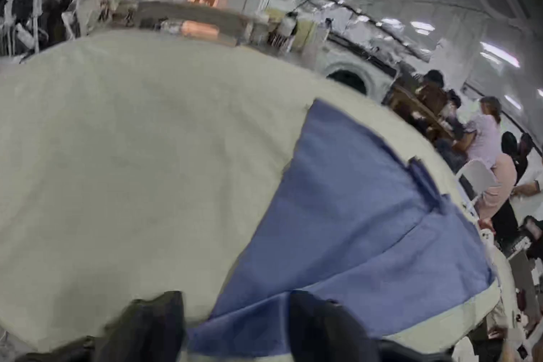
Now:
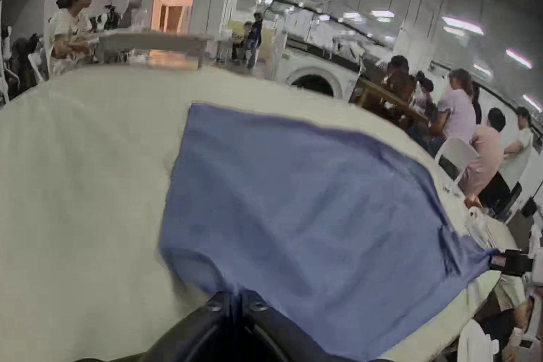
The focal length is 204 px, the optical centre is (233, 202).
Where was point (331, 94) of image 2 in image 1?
[365, 93]
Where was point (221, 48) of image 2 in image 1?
[256, 31]
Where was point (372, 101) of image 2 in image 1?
[401, 107]
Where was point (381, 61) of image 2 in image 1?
[417, 72]
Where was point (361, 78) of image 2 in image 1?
[396, 84]
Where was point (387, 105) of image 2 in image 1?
[416, 114]
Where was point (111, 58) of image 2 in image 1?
[144, 24]
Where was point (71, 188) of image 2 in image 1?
[108, 130]
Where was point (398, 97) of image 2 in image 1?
[429, 109]
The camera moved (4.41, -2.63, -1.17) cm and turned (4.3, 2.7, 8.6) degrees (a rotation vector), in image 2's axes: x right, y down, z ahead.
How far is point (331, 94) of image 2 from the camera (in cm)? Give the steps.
Same point in image 1: (365, 93)
Lens distortion: too large to triangulate
Depth by eye ≈ 123.9 cm
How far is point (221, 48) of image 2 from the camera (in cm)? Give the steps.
Same point in image 1: (256, 31)
Lens distortion: too large to triangulate
Depth by eye ≈ 465.5 cm
